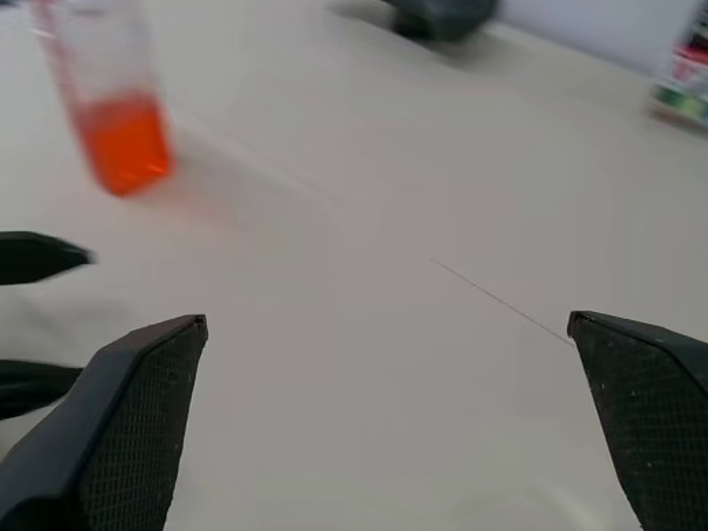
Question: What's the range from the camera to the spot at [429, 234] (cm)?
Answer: 38.1 centimetres.

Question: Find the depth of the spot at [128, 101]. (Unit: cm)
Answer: 36.0 centimetres.

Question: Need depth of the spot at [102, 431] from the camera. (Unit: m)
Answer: 0.061 metres.

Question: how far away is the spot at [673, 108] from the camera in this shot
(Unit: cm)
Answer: 50.6 centimetres.

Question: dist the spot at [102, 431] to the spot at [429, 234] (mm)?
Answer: 333 millimetres.

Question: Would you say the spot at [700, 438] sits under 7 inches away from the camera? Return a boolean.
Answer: True

